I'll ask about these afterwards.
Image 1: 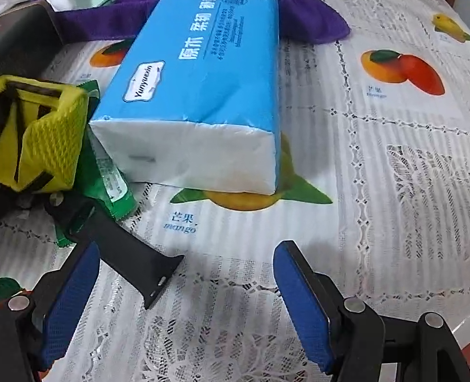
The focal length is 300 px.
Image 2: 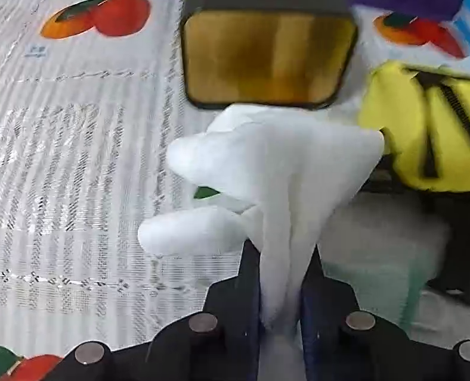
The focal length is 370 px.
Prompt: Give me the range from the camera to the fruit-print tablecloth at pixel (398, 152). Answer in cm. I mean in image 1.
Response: 17 cm

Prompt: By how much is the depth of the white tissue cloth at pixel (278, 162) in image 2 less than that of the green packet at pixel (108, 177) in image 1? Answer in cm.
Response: 5 cm

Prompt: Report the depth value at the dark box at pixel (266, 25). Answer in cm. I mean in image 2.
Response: 14 cm

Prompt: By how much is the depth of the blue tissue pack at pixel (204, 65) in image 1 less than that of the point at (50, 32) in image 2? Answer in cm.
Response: 8 cm

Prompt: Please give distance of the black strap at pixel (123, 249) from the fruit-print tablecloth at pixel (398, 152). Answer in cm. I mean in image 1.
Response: 18 cm

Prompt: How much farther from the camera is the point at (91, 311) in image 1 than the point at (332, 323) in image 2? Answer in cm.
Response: 5 cm

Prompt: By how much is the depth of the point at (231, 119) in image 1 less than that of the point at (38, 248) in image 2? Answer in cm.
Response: 2 cm

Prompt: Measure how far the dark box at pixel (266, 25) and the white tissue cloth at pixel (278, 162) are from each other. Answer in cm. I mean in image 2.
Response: 7 cm

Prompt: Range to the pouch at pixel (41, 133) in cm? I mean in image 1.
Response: 13 cm

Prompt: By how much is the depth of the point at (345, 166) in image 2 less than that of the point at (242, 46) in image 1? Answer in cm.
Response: 3 cm

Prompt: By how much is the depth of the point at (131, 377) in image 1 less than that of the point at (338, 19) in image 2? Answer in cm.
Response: 2 cm

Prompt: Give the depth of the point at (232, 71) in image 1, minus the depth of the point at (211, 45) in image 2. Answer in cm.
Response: -2 cm

